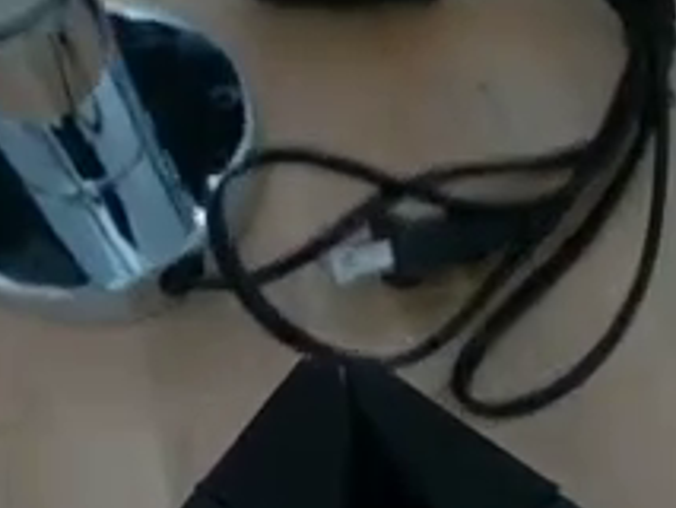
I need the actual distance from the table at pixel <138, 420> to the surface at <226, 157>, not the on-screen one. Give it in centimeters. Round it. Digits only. 7
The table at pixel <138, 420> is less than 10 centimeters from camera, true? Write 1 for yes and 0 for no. 0
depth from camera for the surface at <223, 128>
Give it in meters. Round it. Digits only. 0.28
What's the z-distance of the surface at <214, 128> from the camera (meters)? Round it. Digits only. 0.28
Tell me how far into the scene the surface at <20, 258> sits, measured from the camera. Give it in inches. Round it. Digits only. 11
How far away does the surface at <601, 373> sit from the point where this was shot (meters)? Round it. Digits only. 0.26
